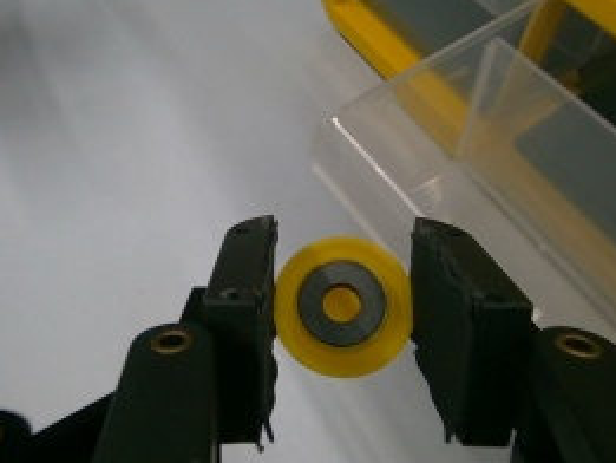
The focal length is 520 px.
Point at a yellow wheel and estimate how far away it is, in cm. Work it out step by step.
Position in the image: (343, 305)
Opposite edges: (343, 237), (343, 376)
Size in pixels = 376 - 237 = 139 px
Physical size ≈ 2.4 cm
Depth = focal length · physical size / size in pixels = 520 · 2.4 / 139 = 9.0 cm
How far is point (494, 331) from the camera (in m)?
0.07
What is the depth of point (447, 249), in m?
0.09
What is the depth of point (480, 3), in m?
0.20
